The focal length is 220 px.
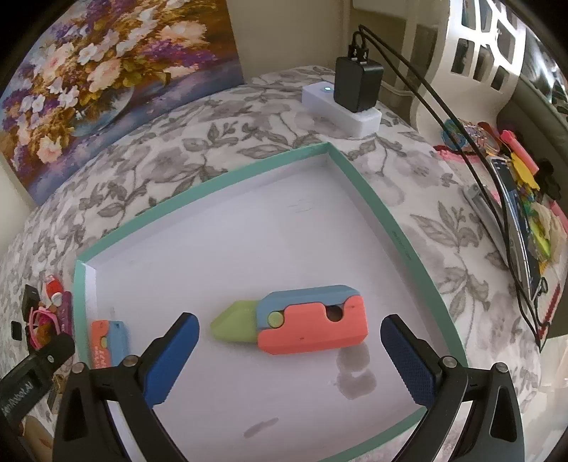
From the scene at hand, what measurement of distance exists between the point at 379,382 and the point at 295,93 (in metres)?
0.387

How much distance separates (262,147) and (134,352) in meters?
0.249

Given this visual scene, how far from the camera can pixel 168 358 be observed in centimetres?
7.1

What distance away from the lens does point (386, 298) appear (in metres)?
0.152

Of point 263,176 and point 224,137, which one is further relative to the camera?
point 224,137

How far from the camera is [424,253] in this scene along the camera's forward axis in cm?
16.7

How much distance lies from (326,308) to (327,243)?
0.187ft

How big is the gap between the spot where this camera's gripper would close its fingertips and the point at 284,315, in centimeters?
0.7

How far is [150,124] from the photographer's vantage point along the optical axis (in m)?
0.293

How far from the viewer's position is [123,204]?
213 mm

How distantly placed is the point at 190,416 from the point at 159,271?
0.127 meters

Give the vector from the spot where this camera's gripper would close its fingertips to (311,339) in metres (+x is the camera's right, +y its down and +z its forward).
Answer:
(0.013, 0.017, -0.005)

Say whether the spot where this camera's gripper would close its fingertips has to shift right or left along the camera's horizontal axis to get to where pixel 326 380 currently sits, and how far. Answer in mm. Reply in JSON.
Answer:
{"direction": "right", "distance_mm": 26}

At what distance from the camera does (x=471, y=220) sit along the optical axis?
18.0cm

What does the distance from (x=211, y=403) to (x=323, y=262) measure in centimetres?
14.0

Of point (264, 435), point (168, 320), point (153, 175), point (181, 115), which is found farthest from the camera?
point (181, 115)

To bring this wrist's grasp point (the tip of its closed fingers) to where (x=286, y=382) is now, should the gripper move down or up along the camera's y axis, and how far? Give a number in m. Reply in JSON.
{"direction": "down", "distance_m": 0.055}

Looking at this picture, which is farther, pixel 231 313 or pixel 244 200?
pixel 244 200

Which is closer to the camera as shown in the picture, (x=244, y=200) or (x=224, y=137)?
(x=244, y=200)

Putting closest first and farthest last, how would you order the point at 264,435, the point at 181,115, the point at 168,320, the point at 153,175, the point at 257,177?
the point at 264,435 → the point at 168,320 → the point at 257,177 → the point at 153,175 → the point at 181,115

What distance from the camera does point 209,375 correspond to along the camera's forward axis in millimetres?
135

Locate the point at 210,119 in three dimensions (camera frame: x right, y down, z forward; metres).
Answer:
(-0.115, -0.196, 0.269)

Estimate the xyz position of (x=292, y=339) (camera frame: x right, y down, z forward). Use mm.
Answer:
(3, 54, 125)

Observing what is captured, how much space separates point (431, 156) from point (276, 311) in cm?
26.6

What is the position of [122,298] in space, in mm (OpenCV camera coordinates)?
(-158, 46, 162)

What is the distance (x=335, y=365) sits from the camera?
0.135 m

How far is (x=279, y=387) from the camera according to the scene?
131 millimetres
